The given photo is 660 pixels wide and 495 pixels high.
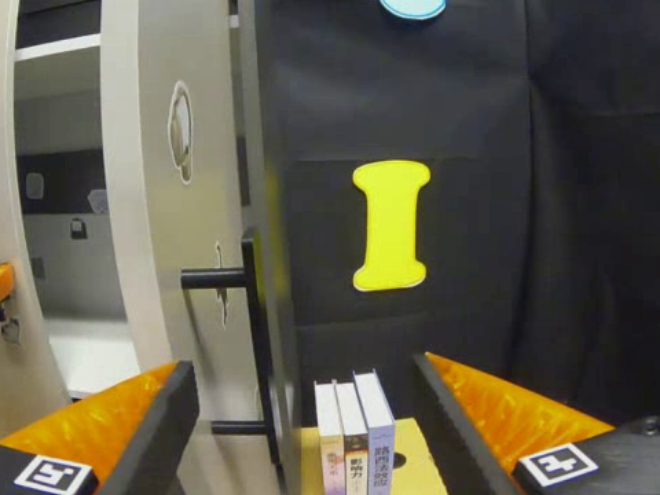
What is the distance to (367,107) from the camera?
80.9cm

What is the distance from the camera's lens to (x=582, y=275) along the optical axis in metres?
0.811

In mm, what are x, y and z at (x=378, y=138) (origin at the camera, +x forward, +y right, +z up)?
(828, 98, 238)

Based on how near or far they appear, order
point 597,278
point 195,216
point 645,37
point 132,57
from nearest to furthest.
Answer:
point 132,57 < point 195,216 < point 645,37 < point 597,278

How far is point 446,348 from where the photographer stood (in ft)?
3.187

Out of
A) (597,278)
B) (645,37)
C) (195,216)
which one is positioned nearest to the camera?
(195,216)

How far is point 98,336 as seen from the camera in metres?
0.619

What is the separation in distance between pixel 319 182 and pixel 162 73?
0.674 metres

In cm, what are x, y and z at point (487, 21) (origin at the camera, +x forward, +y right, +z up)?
(79.9, 36.1, 53.9)

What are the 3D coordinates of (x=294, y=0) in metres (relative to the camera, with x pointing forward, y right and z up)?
(0.730, -0.062, 0.541)

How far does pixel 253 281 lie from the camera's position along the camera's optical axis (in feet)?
0.592

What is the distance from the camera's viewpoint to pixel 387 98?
31.88 inches

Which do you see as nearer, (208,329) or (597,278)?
(208,329)

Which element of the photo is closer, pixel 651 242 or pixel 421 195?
pixel 651 242

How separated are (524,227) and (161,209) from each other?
928 millimetres

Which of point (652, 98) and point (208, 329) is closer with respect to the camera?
point (208, 329)

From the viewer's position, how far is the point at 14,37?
0.981 ft

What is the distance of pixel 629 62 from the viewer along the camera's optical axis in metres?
0.587

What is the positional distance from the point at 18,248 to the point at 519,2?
3.530ft

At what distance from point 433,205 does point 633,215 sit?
40.7cm

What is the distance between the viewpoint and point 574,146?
30.67 inches

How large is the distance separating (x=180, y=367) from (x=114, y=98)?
0.370 ft
